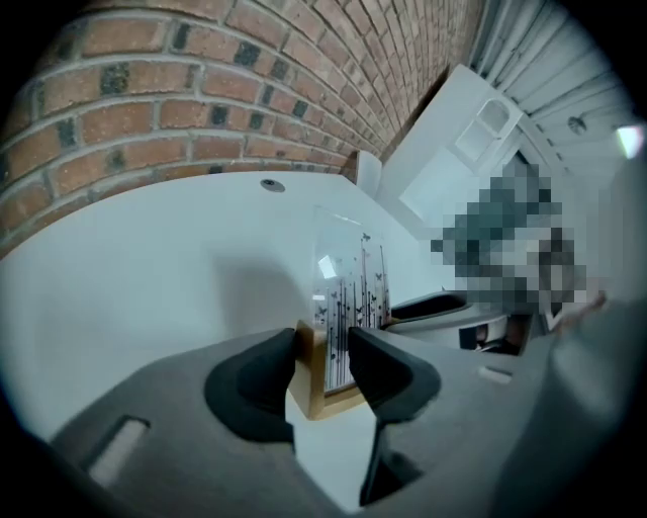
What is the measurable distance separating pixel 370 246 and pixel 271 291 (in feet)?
0.404

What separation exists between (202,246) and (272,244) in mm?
95

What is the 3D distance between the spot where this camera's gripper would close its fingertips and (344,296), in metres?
0.024

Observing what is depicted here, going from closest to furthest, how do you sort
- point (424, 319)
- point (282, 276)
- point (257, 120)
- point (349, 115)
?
point (424, 319)
point (282, 276)
point (257, 120)
point (349, 115)

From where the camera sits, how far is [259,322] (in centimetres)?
14.6

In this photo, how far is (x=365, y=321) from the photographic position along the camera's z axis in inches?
4.48

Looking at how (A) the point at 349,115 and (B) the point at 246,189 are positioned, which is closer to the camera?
(B) the point at 246,189

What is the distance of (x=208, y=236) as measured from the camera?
0.572 ft

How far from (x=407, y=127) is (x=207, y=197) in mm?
1336

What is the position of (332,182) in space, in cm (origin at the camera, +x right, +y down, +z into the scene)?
(3.5, -27.3, 54.1)

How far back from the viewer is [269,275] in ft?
0.612

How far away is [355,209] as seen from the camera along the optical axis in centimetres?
47.3

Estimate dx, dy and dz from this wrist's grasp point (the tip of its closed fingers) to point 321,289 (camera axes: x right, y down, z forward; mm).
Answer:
(-8, -30, -6)

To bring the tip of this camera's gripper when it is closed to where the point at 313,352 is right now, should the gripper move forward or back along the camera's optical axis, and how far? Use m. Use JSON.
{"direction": "back", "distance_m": 0.025}

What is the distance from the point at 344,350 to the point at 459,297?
0.134 metres

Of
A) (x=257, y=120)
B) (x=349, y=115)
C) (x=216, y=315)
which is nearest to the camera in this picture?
(x=216, y=315)

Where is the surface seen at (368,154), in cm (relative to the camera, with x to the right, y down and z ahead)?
(24.7, -54.6, 71.9)

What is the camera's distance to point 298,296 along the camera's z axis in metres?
0.188

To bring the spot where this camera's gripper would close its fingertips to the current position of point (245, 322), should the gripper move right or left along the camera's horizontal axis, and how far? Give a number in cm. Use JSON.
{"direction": "left", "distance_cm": 8.7}

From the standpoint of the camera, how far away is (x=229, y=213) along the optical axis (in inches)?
8.46

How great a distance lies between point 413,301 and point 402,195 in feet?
3.665

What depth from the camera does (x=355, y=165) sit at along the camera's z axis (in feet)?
2.298

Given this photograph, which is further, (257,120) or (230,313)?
(257,120)

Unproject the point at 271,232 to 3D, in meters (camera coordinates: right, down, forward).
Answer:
(-0.081, -0.037, 0.234)

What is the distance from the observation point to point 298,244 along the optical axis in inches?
9.74

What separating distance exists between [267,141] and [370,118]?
520mm

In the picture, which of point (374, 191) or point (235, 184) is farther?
point (374, 191)
